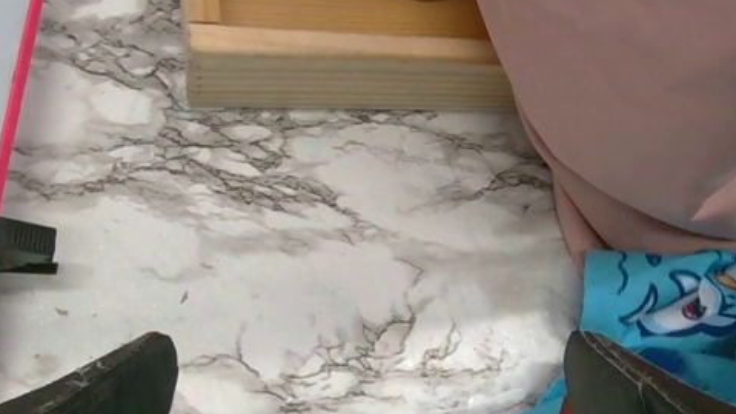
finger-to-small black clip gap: 19.8 centimeters
